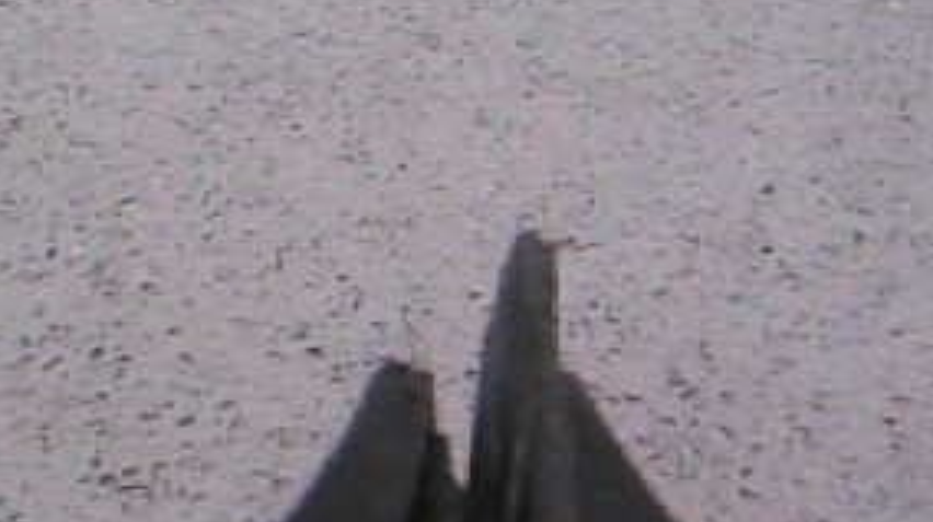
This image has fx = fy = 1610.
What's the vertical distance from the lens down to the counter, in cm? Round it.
about 15 cm
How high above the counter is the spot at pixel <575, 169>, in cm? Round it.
about 0 cm
